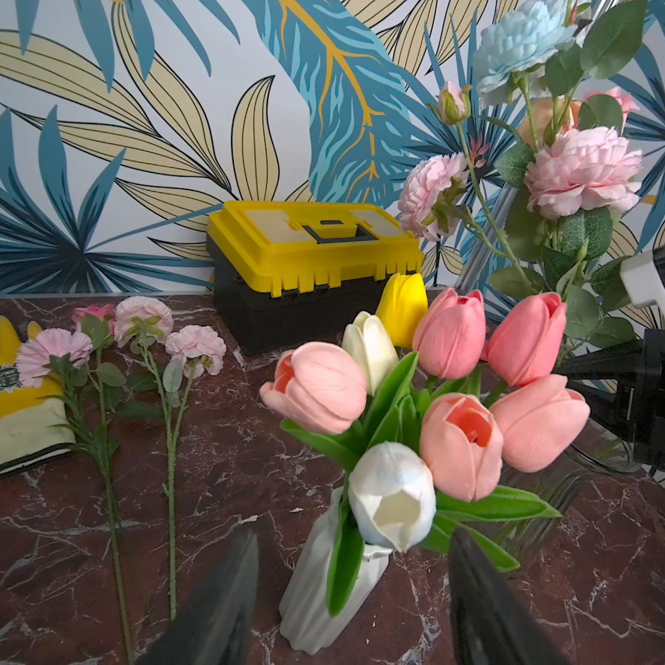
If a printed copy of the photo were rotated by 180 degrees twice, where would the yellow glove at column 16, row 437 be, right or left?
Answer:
left
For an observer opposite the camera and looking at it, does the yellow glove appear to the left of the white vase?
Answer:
no
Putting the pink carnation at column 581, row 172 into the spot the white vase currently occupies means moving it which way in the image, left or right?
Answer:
left
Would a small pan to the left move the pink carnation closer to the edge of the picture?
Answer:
yes
